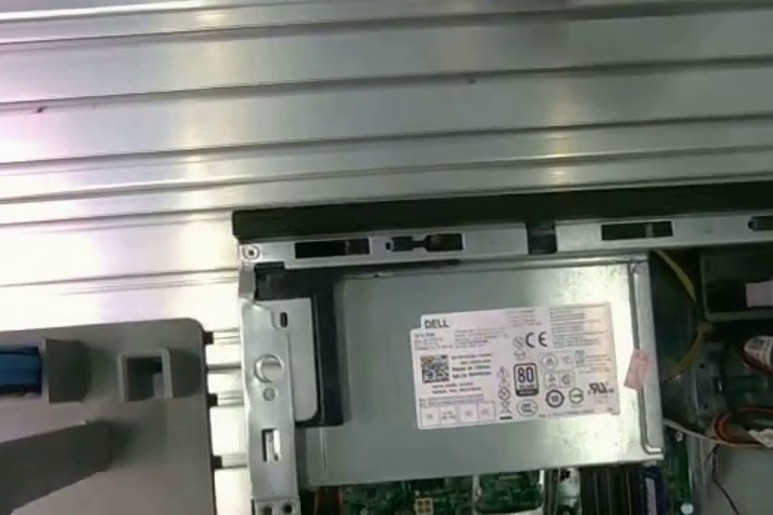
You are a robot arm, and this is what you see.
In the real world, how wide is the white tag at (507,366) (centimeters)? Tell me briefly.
I'd put it at 4.2 cm.
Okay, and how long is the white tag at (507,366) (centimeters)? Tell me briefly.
About 7.6 cm, I think.
